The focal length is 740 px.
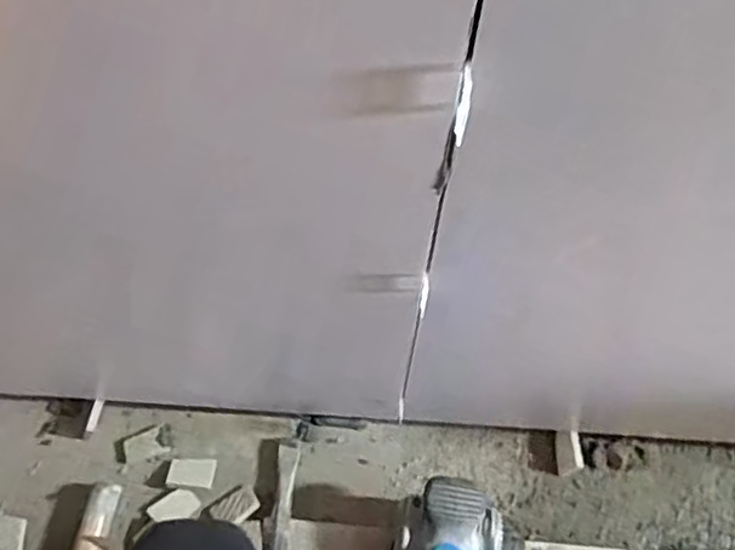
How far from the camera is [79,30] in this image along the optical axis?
0.642 metres

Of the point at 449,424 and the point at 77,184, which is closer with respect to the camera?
the point at 77,184

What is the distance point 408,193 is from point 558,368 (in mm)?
273

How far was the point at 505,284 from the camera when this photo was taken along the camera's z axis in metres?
0.876

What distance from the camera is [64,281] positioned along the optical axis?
0.754 m

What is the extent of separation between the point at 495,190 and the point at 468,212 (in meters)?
0.040

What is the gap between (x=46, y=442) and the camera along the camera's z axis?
2.812 feet

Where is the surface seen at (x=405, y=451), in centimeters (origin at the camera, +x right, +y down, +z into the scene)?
(4.4, 20.5, 86.0)

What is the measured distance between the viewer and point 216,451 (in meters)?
0.868

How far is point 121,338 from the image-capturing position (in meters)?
0.819

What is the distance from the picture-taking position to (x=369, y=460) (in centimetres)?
85.0

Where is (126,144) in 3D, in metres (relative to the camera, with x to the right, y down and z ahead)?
(-0.236, -0.128, 0.726)

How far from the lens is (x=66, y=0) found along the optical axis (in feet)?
2.032

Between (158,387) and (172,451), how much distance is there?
7.7 cm

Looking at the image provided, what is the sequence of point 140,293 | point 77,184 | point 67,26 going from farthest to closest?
point 140,293
point 77,184
point 67,26

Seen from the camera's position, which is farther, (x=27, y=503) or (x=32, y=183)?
(x=27, y=503)

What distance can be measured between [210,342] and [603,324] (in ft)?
1.504

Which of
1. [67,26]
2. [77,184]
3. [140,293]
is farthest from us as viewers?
[140,293]

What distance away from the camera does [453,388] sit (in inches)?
34.92

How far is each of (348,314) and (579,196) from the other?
0.302 m

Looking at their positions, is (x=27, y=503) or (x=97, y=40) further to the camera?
(x=27, y=503)

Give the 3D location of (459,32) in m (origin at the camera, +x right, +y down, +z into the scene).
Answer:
(0.033, -0.089, 0.271)

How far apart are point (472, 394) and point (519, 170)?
10.62 inches
